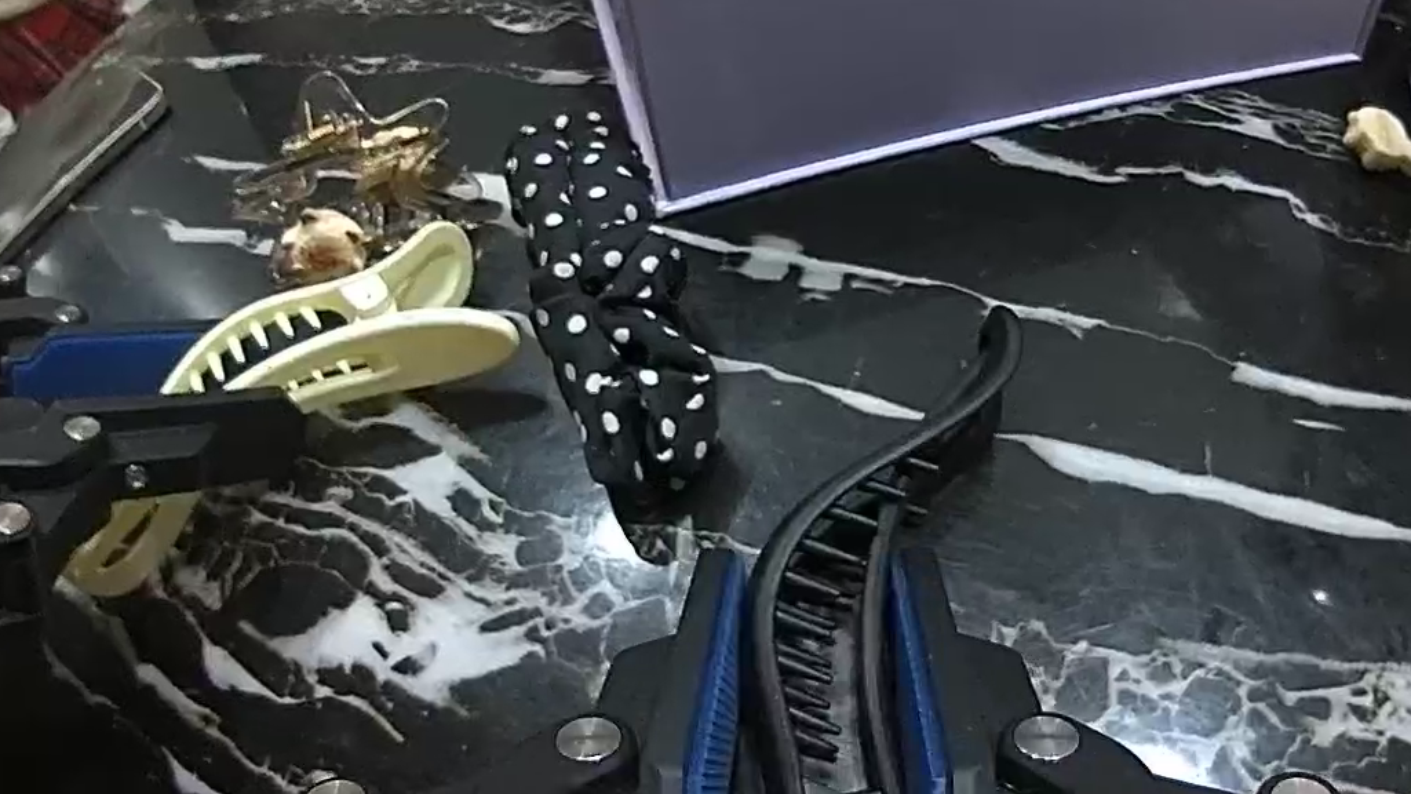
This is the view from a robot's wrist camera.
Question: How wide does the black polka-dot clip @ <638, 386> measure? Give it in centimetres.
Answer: 2.7 centimetres

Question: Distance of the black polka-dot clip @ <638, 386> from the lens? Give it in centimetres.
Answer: That's 13.2 centimetres.

